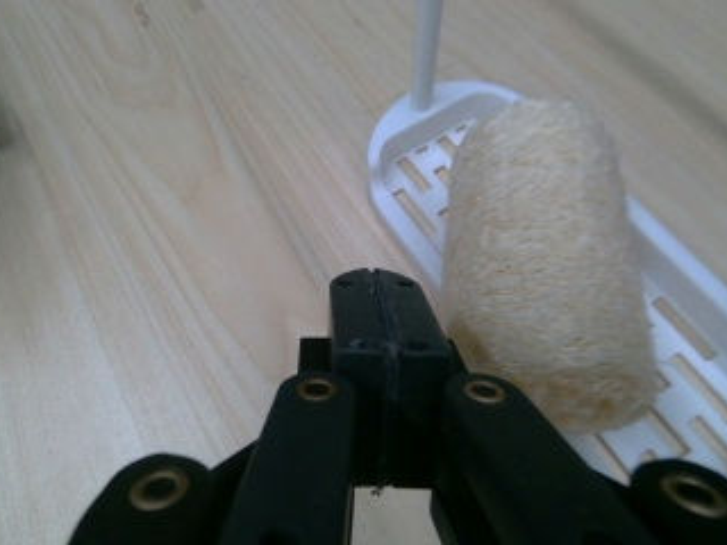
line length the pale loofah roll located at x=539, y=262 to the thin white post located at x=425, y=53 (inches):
3
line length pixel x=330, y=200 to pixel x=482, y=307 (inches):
3
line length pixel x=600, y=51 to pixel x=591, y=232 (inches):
5
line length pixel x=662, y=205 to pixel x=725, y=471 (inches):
3
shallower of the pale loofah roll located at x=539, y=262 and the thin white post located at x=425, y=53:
pale loofah roll
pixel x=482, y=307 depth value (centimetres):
13
